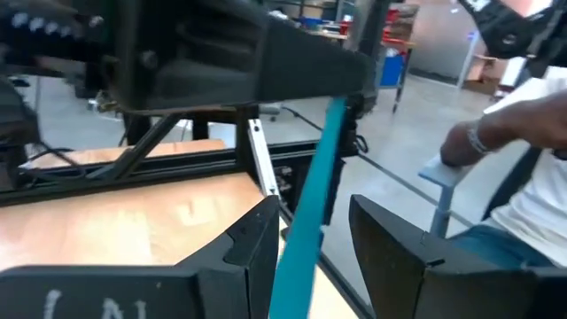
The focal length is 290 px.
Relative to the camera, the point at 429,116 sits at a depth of 399 cm.
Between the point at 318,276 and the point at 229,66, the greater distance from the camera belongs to the point at 318,276.
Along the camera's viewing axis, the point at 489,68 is 446 cm out.
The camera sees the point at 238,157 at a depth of 54 cm.
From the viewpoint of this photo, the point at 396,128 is 353 cm away.
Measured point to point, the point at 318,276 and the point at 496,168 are 294 cm apart.
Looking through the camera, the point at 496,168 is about 260 cm away.
